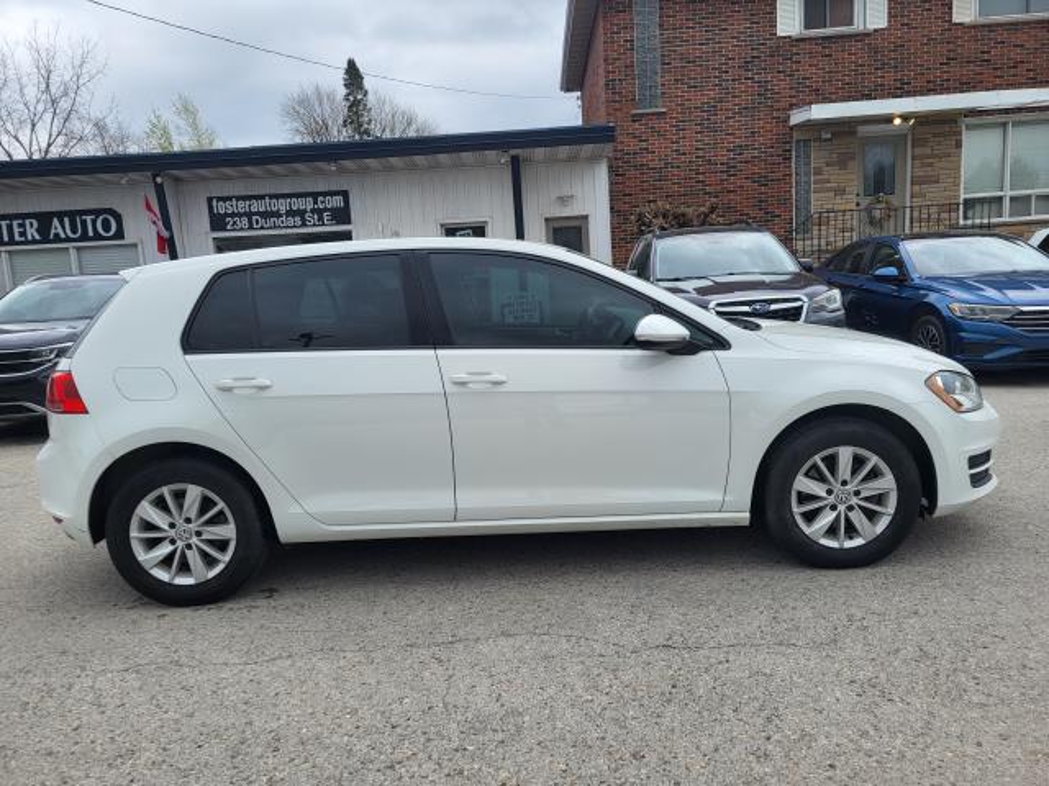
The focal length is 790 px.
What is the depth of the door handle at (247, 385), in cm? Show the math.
Opposite edges: (214, 385), (272, 383)
Physical span ≈ 22.3 cm
Span in pixels = sqrt((272 - 214)^2 + (385 - 383)^2) = 58 px
Depth = focal length * physical span / span in pixels = 790 * 22.3 / 58 = 303.7 cm
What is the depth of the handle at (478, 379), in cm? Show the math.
Opposite edges: (448, 379), (507, 378)
Physical span ≈ 22.6 cm
Span in pixels = sqrt((507 - 448)^2 + (379 - 378)^2) = 59 px
Depth = focal length * physical span / span in pixels = 790 * 22.6 / 59 = 302.6 cm
